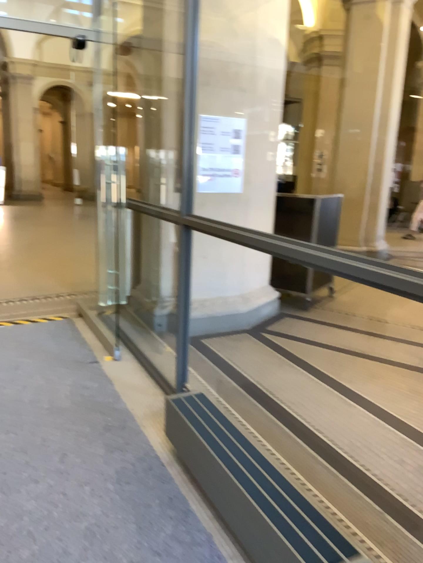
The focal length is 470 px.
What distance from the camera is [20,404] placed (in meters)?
2.79

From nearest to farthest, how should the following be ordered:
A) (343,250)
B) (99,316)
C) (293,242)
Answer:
(343,250)
(293,242)
(99,316)

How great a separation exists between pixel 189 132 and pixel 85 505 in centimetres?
183

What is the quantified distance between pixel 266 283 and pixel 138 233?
1.38 meters

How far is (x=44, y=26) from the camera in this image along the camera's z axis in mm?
3807

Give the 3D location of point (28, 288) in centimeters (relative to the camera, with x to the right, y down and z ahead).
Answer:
(-192, 9, 496)

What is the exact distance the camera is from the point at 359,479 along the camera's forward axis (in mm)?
2273

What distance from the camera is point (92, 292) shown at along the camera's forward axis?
196 inches

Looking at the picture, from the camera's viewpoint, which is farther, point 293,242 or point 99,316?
point 99,316

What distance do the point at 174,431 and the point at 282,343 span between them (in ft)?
6.42

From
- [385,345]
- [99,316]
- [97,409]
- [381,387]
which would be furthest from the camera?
[99,316]

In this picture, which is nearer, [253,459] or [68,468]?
[253,459]

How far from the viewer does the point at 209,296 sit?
419 cm

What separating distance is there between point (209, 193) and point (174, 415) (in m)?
2.21

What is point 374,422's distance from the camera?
281 cm

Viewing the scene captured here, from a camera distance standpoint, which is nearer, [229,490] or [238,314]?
[229,490]

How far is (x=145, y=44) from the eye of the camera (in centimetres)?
388

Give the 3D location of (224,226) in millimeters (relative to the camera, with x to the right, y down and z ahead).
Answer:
(55, -240, 2137)

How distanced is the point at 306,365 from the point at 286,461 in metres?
1.70

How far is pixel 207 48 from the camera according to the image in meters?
3.70

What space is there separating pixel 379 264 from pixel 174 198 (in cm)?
245

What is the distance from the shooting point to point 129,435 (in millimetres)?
2518

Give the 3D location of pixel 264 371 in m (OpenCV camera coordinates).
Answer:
(0.38, 0.67, 3.46)
